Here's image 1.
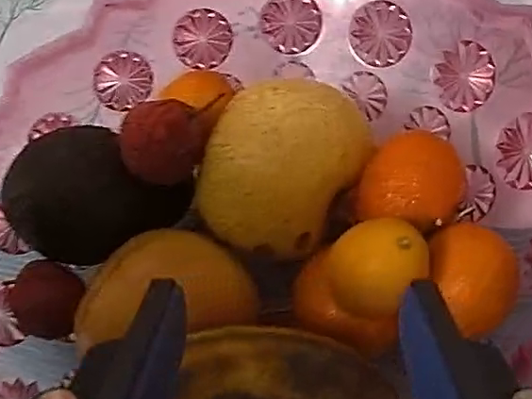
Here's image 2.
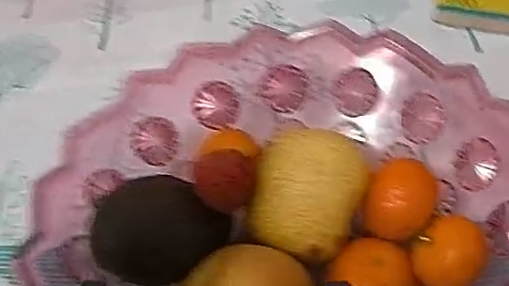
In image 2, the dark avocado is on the left.
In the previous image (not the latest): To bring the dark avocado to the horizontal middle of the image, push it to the right.
